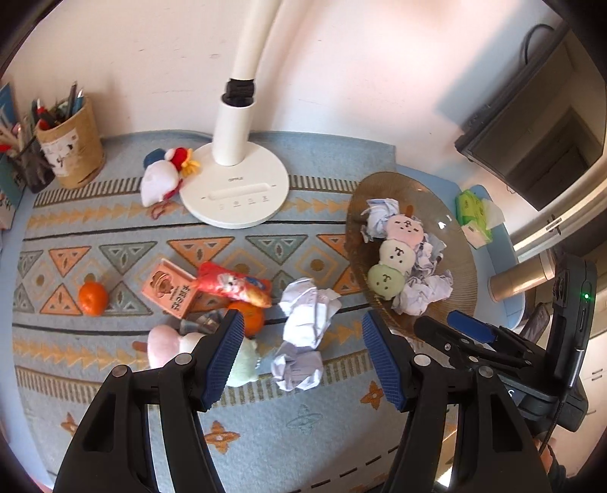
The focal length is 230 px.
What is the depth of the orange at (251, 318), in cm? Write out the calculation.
Real size ≈ 3.5 cm
Edge pixels: (240, 301), (259, 330)
Apparent size = √((259 − 240)² + (330 − 301)²) = 35 px
Depth = focal length × real size ÷ apparent size = 230 × 3.5 ÷ 35 = 23.0 cm
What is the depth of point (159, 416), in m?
0.168
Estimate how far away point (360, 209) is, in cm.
31.5
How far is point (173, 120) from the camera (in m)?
0.281
